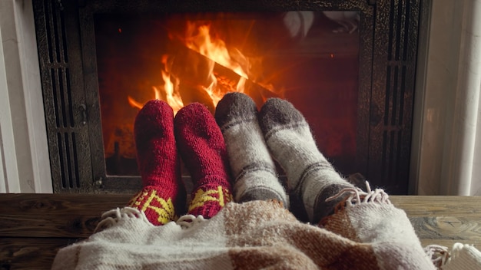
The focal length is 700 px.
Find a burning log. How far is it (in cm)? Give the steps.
Position in the image: (211, 80)
Opposite edges: (170, 68), (276, 96)
Apparent span = sqrt((276 - 170)^2 + (96 - 68)^2) = 110 px
Real span: about 29.9 cm
Depth = focal length * real span / apparent span = 700 * 29.9 / 110 = 190.3 cm
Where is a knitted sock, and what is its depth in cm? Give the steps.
Position in the image: (157, 163)
Opposite edges: (153, 100), (162, 223)
Apparent span = sqrt((162 - 153)^2 + (223 - 100)^2) = 123 px
Real span: about 24.2 cm
Depth = focal length * real span / apparent span = 700 * 24.2 / 123 = 137.7 cm
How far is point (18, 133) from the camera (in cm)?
178.5
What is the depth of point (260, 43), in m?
1.870
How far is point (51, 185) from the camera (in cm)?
191.9
